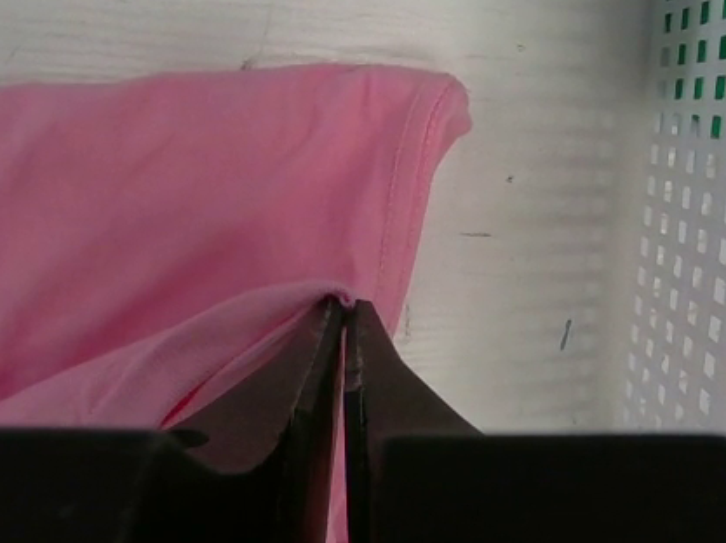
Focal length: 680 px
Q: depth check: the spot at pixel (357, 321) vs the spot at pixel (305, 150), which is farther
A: The spot at pixel (305, 150)
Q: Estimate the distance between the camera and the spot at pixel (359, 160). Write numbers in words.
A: Twenty-one centimetres
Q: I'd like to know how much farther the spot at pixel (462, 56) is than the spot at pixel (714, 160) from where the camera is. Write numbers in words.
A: Four centimetres
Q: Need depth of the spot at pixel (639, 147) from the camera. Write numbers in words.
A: Twenty-four centimetres
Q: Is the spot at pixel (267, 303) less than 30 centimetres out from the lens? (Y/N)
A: Y
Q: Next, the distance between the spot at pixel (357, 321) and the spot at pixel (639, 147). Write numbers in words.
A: Sixteen centimetres
